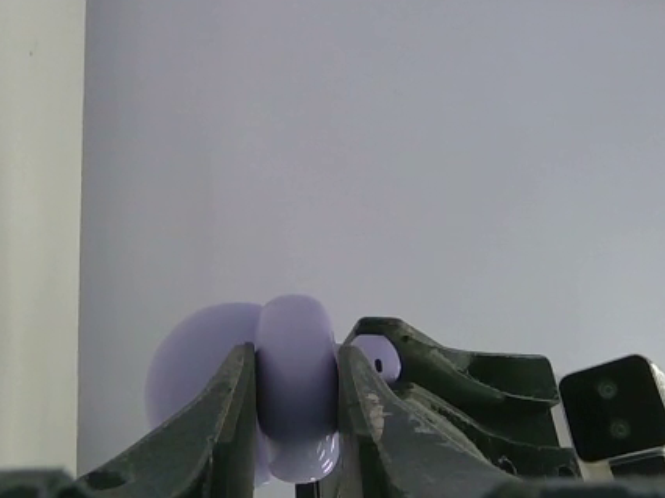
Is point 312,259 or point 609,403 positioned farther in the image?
point 312,259

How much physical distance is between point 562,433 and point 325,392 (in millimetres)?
170

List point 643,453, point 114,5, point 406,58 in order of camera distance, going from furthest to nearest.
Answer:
point 406,58 > point 114,5 > point 643,453

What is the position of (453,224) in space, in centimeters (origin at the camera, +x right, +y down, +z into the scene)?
(15.7, -3.2, 80.7)

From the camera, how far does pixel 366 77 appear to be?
770 millimetres

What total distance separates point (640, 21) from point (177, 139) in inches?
24.40

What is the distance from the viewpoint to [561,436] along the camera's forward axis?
26.2cm

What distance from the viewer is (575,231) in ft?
2.739

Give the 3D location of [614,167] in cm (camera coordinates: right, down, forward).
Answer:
(37.7, -10.8, 83.4)

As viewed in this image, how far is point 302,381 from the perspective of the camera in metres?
0.136

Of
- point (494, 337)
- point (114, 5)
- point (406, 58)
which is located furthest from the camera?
point (494, 337)

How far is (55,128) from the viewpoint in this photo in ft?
1.821

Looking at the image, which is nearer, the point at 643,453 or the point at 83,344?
the point at 643,453

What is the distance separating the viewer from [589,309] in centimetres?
85.0

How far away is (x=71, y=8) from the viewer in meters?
0.587

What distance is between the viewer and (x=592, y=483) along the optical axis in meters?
0.035

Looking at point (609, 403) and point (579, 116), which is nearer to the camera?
point (609, 403)

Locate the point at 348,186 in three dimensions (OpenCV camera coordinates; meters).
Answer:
(0.020, -0.079, 0.781)

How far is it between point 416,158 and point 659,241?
367mm

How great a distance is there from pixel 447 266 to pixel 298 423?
0.694 m

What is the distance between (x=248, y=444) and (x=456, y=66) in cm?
74.1

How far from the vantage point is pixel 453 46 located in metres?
0.783

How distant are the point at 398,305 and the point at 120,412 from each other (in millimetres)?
387
